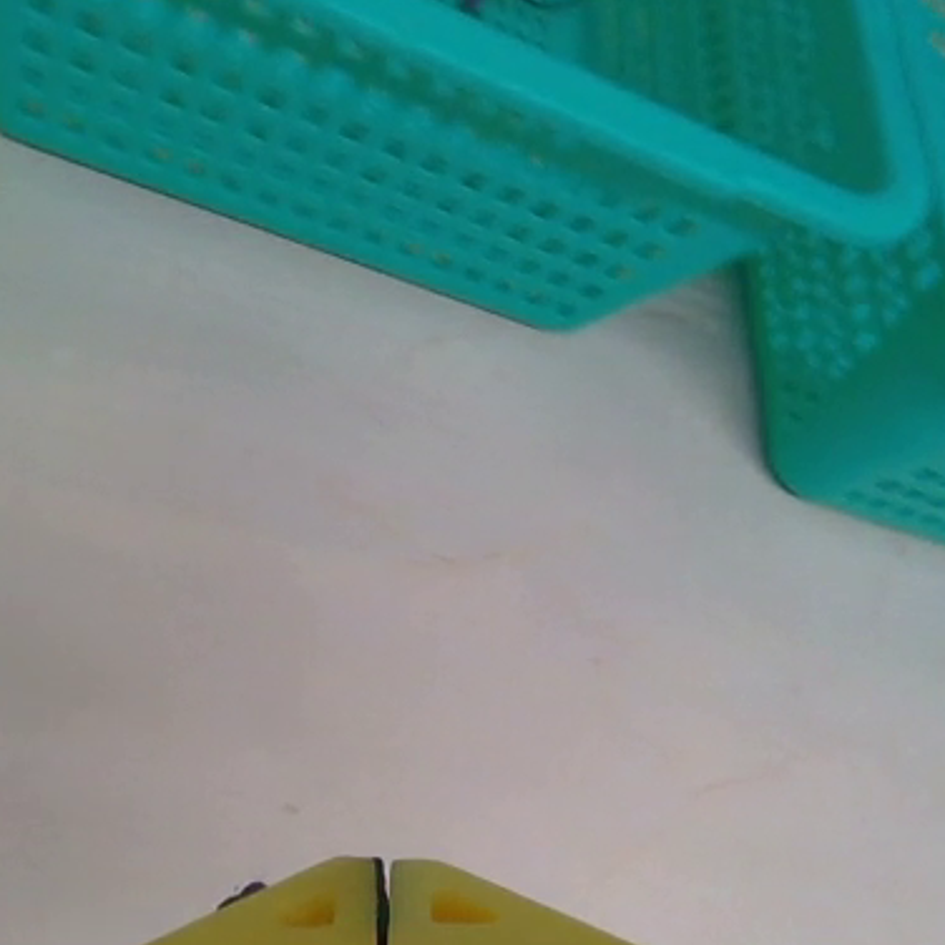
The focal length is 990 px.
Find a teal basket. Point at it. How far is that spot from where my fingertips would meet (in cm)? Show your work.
Where the fingertips would meet: pixel (387, 911), depth ≈ 9.4 cm
Teal basket: pixel (551, 154), depth ≈ 22.5 cm
Forward = object depth - fingertip depth = 22.5 - 9.4 = 13.1 cm
Right of the fingertips ≈ 4.0 cm
Down from the fingertips ≈ -12.4 cm
Straight-line distance = √(forward² + right² + down²) = √(13.1² + 4.0² + (-12.4)²) = 18.5 cm
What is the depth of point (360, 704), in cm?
24.2
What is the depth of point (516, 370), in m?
0.31
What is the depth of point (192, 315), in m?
0.27
